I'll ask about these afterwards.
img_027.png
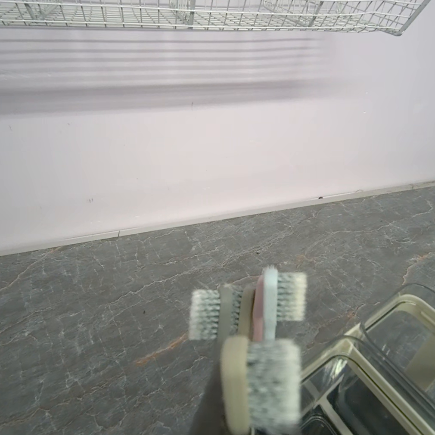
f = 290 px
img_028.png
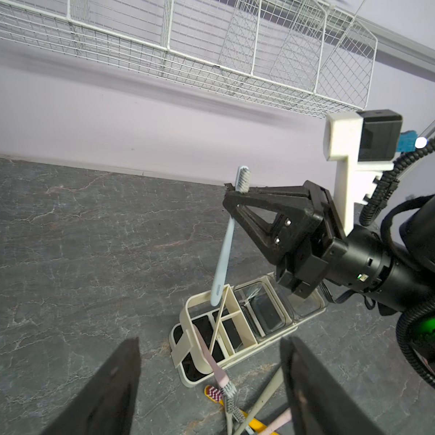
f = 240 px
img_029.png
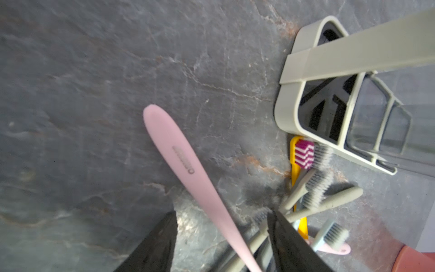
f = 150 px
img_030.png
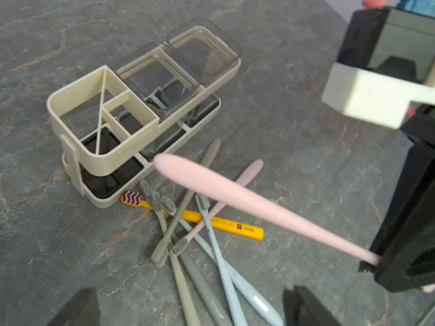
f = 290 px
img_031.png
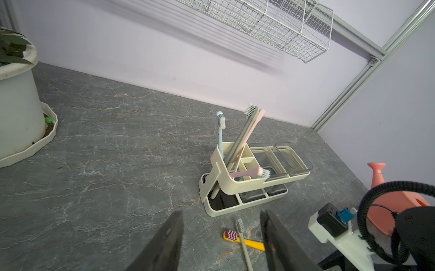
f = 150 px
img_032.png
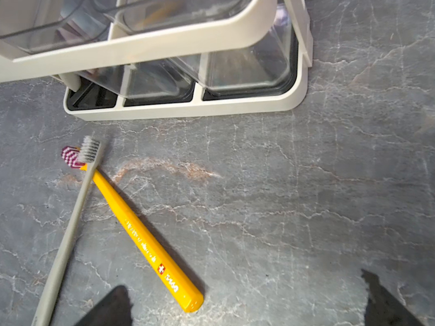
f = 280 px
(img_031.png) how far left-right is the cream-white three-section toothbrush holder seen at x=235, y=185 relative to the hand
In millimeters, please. right: 25 millimetres
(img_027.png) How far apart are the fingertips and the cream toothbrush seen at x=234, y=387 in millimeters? 30 millimetres
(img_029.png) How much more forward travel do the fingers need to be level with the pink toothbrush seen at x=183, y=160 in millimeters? 11 millimetres
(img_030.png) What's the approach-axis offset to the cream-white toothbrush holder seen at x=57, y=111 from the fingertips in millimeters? 191 millimetres
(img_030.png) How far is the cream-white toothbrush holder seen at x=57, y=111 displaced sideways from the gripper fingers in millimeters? left: 121 millimetres
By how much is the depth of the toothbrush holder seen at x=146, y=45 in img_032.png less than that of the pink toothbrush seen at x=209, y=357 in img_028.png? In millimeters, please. 131 millimetres
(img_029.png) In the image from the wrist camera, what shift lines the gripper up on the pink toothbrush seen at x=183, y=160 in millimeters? left: 21 millimetres, up: 35 millimetres
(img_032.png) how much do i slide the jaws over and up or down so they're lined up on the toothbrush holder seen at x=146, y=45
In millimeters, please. left: 49 millimetres, up: 68 millimetres
